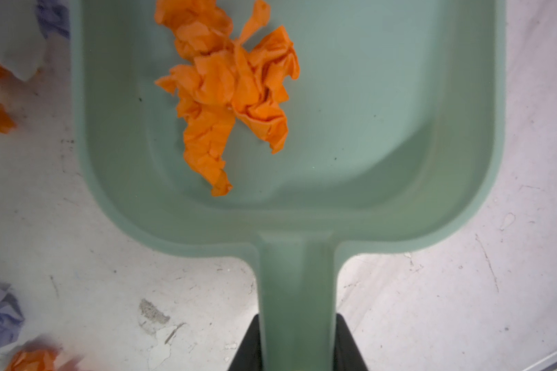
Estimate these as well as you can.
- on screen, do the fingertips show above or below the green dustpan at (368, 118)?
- below
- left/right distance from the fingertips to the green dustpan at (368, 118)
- 31mm right
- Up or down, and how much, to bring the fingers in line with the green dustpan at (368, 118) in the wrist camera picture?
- 71mm up
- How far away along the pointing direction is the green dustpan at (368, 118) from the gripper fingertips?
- approximately 43mm
